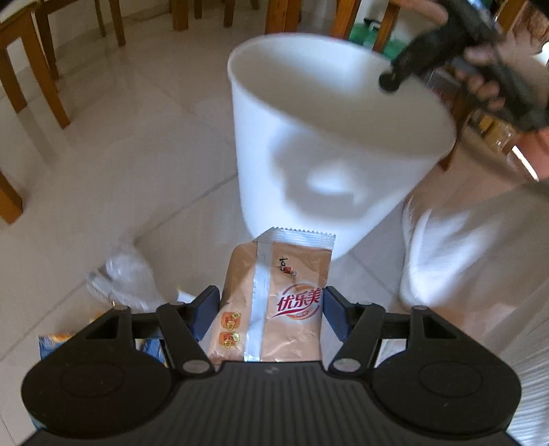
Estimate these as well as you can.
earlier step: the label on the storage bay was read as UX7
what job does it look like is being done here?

it looks like litter is being picked up off the floor and put in a white bin.

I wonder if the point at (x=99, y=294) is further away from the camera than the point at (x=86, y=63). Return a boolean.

false

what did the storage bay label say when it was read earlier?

the storage bay label said UX7.

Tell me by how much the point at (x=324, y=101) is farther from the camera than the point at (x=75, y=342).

about 26.0 cm

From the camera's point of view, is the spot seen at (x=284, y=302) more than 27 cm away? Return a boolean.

false

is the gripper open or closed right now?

closed on something

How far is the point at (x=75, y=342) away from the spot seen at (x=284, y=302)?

about 9.5 cm

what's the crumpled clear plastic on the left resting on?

it's resting on the light tiled floor.

